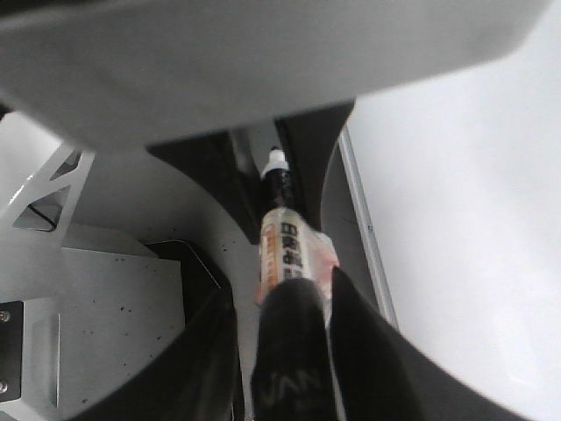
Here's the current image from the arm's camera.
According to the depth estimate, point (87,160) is 48.5 centimeters from the camera.
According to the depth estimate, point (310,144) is 14.2 centimeters from the camera.
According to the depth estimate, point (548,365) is 30.1 centimeters from the camera.
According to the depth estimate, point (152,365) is 7.7 centimeters from the camera.
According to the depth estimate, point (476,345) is 34.6 centimeters from the camera.
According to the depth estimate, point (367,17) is 6.1 centimeters from the camera.
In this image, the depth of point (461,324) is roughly 35.9 centimeters.
